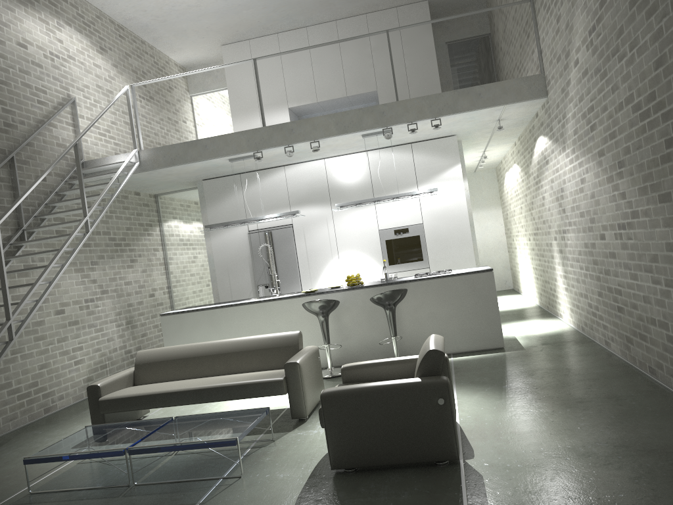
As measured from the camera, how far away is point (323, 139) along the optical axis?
7897 millimetres

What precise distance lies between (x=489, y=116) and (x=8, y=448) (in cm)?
692

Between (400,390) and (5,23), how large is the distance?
694cm

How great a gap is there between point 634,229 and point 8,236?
6627 mm

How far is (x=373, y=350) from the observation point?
7.34 meters

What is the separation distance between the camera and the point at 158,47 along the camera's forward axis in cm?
1148

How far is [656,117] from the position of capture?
400 cm

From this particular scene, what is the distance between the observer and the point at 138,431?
15.0ft

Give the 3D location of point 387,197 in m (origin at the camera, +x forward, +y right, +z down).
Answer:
(7.93, 0.69, -0.75)

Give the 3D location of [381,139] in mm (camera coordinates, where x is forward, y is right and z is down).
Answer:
(8488, 656, -1651)

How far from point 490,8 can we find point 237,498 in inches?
257

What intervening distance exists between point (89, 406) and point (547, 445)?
4.07 m

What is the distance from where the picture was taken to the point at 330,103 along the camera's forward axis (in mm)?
11770

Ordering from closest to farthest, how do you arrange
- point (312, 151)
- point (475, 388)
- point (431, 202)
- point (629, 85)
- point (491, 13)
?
point (629, 85)
point (475, 388)
point (312, 151)
point (431, 202)
point (491, 13)

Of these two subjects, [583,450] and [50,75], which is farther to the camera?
[50,75]

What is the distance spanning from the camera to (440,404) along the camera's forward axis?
11.9 feet

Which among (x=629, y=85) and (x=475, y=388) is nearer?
(x=629, y=85)

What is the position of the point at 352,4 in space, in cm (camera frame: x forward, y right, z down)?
(1082, 30, -461)

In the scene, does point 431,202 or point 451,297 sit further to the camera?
point 431,202

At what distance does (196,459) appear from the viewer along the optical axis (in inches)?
177

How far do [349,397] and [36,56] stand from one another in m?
6.82

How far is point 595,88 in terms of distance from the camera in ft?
17.4

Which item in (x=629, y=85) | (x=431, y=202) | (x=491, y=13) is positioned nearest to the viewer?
(x=629, y=85)
